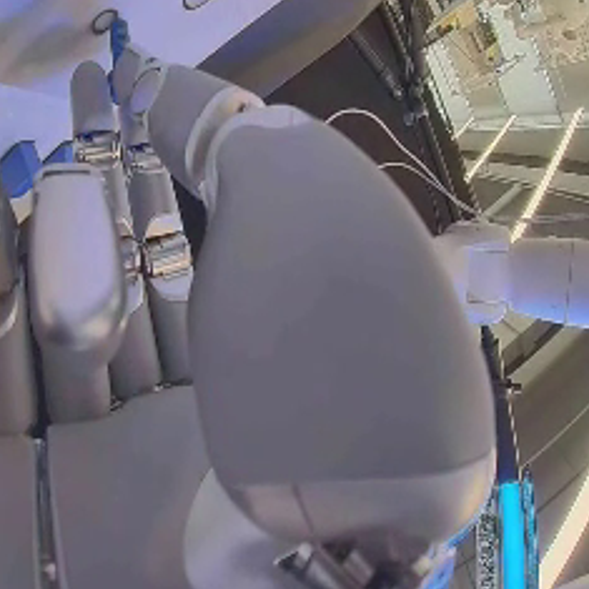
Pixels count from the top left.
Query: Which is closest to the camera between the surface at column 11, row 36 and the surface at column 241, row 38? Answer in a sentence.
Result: Of the surface at column 11, row 36 and the surface at column 241, row 38, the lower depth value goes to the surface at column 11, row 36.
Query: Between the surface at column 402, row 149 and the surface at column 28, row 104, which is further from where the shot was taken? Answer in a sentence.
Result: Between the surface at column 28, row 104 and the surface at column 402, row 149, the object deeper in the scene is the surface at column 402, row 149.
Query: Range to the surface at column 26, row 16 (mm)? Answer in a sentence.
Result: The surface at column 26, row 16 lies at roughly 68mm from the camera.
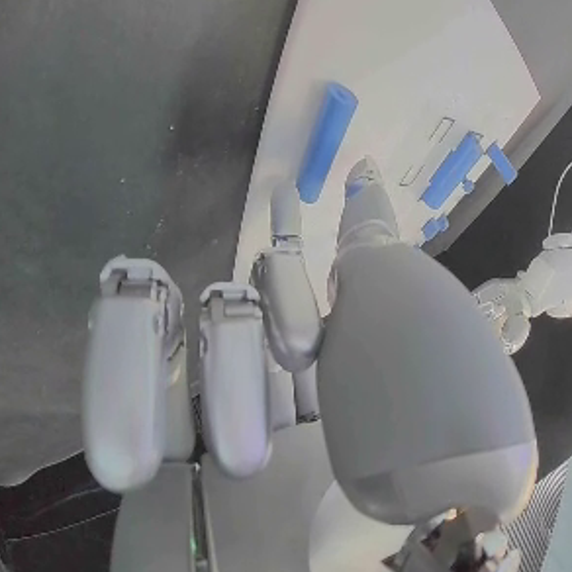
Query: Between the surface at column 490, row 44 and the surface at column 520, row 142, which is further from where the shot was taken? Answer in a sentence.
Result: Between the surface at column 520, row 142 and the surface at column 490, row 44, the object deeper in the scene is the surface at column 520, row 142.
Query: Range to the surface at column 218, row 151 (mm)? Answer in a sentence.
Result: The surface at column 218, row 151 lies at roughly 110mm from the camera.
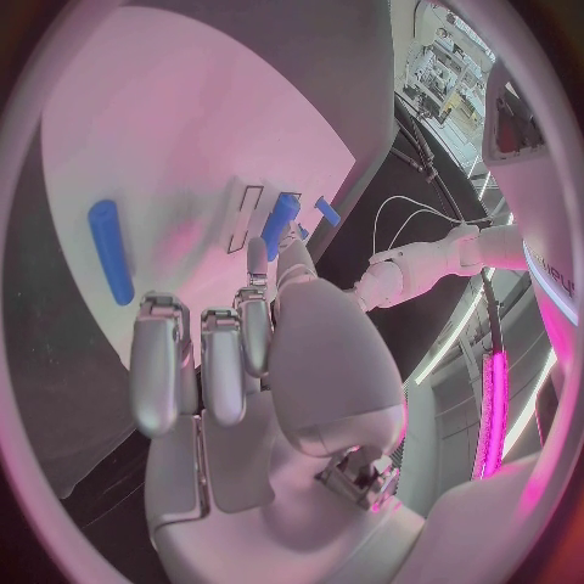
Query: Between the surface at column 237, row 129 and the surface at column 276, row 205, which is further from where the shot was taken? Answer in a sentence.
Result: Between the surface at column 276, row 205 and the surface at column 237, row 129, the object deeper in the scene is the surface at column 276, row 205.
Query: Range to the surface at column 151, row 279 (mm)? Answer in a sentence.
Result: The surface at column 151, row 279 lies at roughly 97mm from the camera.
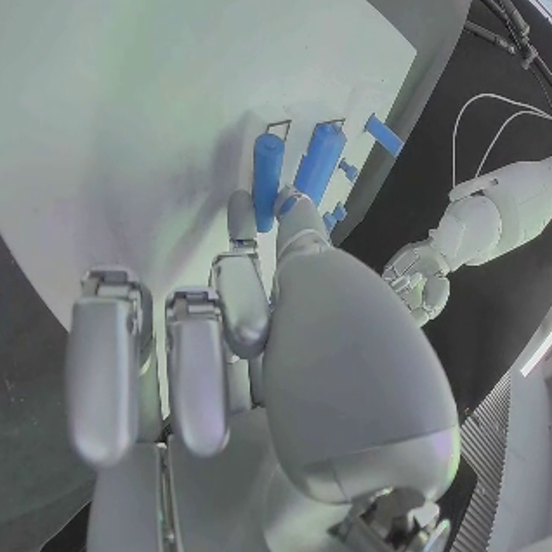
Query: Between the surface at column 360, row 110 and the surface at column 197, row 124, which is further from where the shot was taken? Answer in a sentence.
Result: Between the surface at column 197, row 124 and the surface at column 360, row 110, the object deeper in the scene is the surface at column 360, row 110.
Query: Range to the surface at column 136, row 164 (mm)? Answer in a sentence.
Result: The surface at column 136, row 164 lies at roughly 79mm from the camera.
